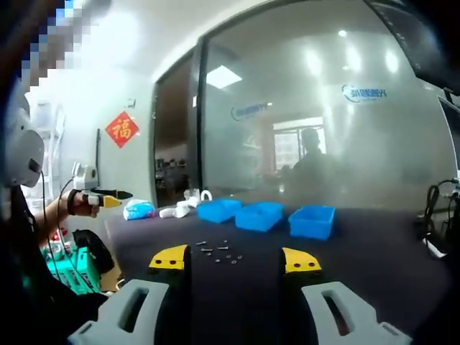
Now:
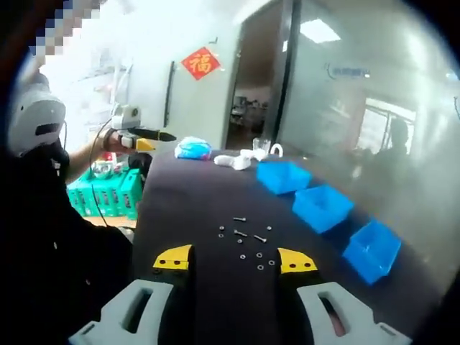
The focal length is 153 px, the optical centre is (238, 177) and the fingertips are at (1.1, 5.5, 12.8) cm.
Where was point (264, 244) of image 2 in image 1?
[228, 250]
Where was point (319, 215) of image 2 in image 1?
[260, 220]
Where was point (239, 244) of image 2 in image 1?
[210, 255]
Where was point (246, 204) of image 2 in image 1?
[200, 235]
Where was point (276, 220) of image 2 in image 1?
[228, 236]
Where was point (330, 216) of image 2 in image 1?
[270, 217]
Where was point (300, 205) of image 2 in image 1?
[241, 220]
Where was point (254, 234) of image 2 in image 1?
[217, 247]
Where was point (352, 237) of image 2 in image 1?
[290, 218]
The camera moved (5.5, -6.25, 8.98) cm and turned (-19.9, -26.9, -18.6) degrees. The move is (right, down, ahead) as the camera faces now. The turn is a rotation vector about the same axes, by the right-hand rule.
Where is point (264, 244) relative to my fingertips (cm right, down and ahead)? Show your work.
Match in image 1: (228, 250)
Lens distortion: small
Without the rotation = (228, 250) rotated by (19.9, 26.9, 18.6) degrees = (286, 199)
Shift in y = 199 − 244 = -45 px
Pixels from centre = 199 − 177 = 22 px
Depth = (focal length × move down − pixels from centre × move ahead) ÷ shift = (153 × (-6.25) − 22 × 8.98) ÷ (-45) = (-956.25 − 197.56) ÷ (-45) = -1153.81 ÷ (-45) = 25.6 cm
Right of the camera ≈ 4.8 cm
Down from the camera ≈ 12.2 cm
Offset = (right, down, depth) − fingertips = (4.8, 12.2, 25.6) − (1.1, 5.5, 12.8) = (3.7, 6.7, 12.8) cm
If I closed now, would that point be between the fingertips? no
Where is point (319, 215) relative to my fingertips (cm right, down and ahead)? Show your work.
Match in image 1: (260, 220)
Lens distortion: too large to triangulate
Depth by eye ≈ 29.6 cm
Right of the camera ≈ 17.8 cm
Down from the camera ≈ 8.5 cm
Offset = (right, down, depth) − fingertips = (17.8, 8.5, 29.6) − (1.1, 5.5, 12.8) = (16.7, 3.0, 16.8) cm
If I closed now, would that point be between the fingertips? no
